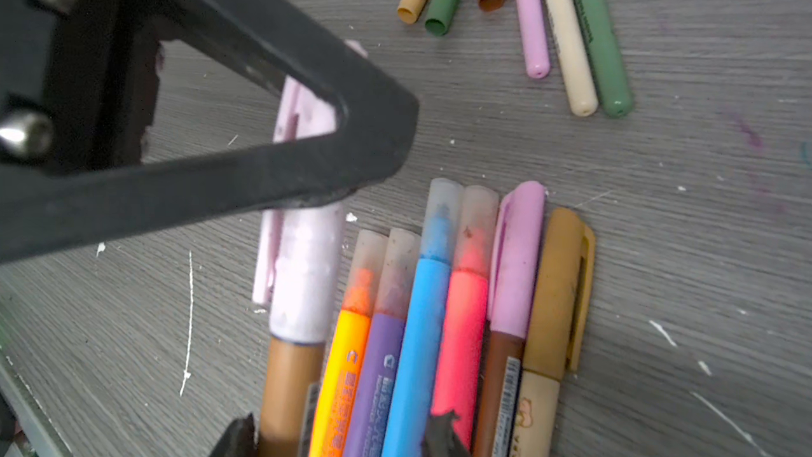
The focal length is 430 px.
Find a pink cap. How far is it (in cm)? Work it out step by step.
Position in the image: (519, 224)
Edges: (504, 332), (525, 182)
Apparent span = √((525 − 504)² + (332 − 182)²) = 151 px
Physical span ≈ 5.7 cm
Distance from the camera = focal length × physical span ÷ apparent span = 430 × 5.7 ÷ 151 = 16.2 cm
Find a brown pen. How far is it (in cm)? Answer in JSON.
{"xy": [566, 267], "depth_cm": 15.5}
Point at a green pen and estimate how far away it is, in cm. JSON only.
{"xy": [617, 100], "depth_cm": 17.4}
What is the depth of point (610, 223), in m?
0.164
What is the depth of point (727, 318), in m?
0.136
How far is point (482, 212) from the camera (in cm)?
17.7
